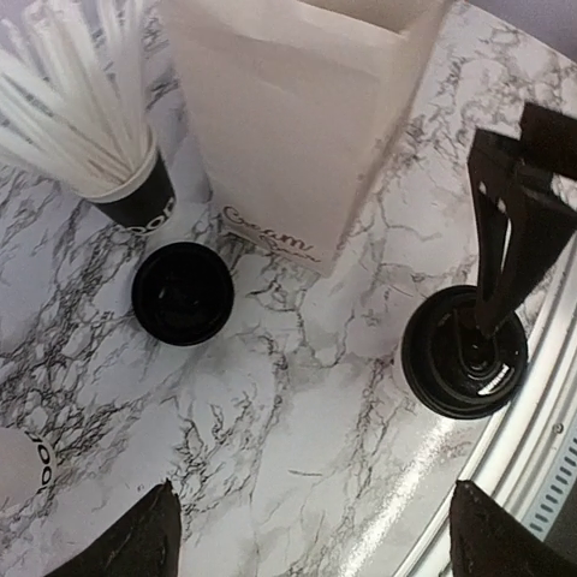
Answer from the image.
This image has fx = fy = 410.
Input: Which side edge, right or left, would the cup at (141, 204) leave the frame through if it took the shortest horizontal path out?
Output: Left
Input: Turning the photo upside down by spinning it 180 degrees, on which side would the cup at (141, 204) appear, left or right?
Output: Right
